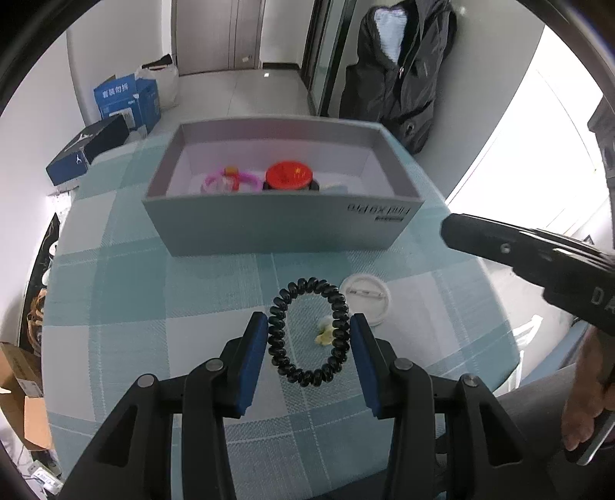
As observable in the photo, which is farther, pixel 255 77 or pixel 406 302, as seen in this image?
pixel 255 77

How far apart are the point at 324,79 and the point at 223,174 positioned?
3.725ft

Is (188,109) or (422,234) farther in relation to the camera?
(188,109)

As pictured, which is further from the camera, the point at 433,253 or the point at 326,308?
the point at 433,253

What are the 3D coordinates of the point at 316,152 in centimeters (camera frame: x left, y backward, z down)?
(-0.9, -20.7, -10.3)

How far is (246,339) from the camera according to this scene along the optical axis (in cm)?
9.1

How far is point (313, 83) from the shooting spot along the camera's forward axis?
3.779 ft

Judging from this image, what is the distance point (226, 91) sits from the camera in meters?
1.28

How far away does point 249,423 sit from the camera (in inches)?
4.58

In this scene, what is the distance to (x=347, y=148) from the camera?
0.674ft

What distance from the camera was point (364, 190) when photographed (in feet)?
0.74

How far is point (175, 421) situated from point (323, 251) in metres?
0.16

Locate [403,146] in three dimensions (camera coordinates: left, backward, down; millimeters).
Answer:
(-202, -428, -244)

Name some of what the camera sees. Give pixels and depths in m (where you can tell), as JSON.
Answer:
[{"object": "black curly hair tie", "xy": [308, 332]}, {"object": "gray box", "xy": [283, 224], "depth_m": 0.149}]

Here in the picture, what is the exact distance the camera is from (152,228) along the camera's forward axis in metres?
0.17

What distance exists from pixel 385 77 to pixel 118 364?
0.56m

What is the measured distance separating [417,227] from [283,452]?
0.726 feet

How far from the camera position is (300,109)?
120.8cm
